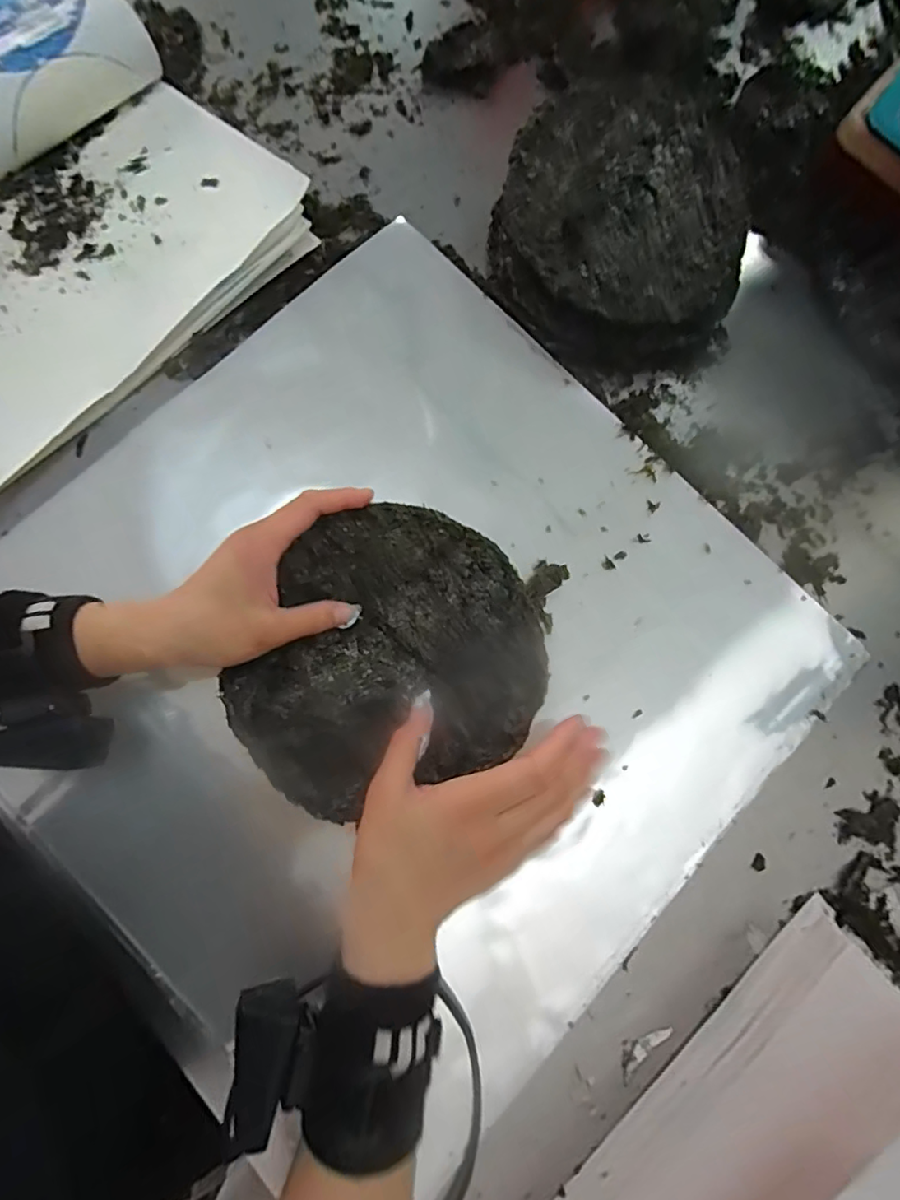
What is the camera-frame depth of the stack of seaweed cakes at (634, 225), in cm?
45.1
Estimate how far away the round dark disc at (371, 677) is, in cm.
35.5
